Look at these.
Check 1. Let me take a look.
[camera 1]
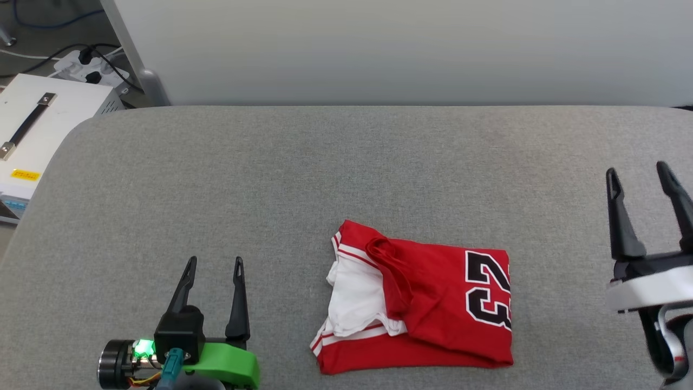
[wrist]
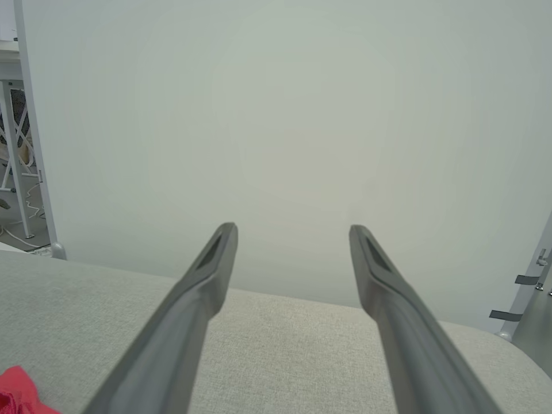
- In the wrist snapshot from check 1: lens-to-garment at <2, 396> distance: 9 in
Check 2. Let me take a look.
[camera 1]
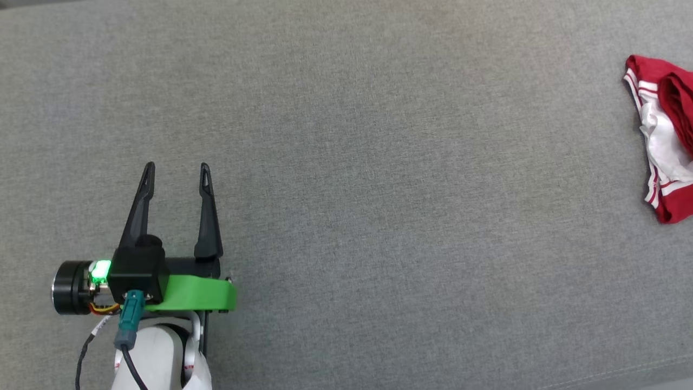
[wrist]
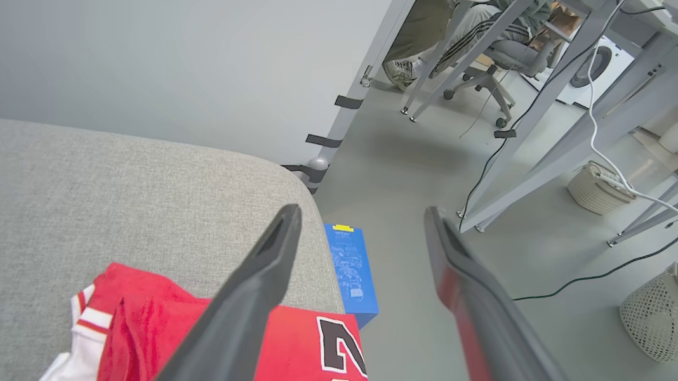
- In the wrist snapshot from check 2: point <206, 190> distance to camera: 13 in
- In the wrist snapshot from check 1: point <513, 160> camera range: 20 in
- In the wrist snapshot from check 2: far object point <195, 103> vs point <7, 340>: point <195, 103>
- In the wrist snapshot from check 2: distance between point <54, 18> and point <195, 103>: 7 in
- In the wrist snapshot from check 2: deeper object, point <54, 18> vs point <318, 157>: point <318, 157>
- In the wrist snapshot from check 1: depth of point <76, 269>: 19 in
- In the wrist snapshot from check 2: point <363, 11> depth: 17 in
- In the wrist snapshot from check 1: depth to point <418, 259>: 24 in
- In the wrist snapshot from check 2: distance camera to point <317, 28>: 17 in
